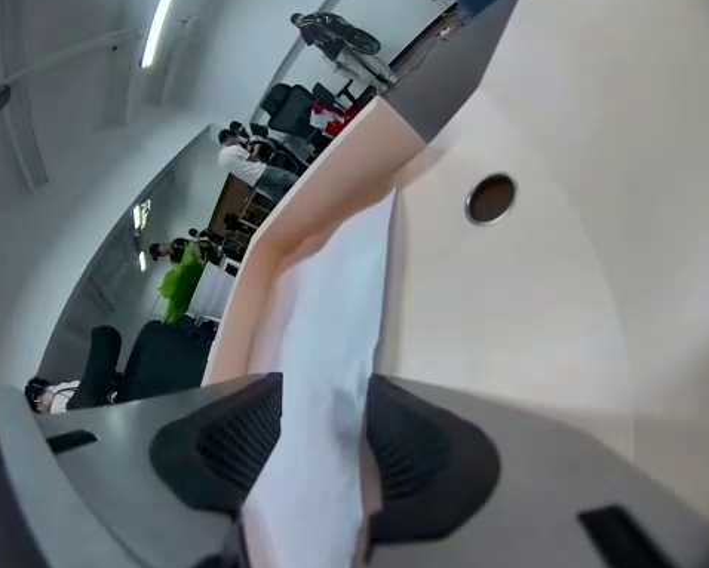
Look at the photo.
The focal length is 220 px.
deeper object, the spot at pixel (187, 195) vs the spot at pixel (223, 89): the spot at pixel (187, 195)
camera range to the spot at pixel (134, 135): 1.99 metres
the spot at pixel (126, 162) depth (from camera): 1.88 metres
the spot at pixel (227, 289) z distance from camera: 0.37 metres
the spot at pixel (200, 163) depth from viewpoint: 3.85 metres
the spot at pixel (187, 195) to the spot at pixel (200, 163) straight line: 1.17 metres
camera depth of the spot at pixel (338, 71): 2.41 metres
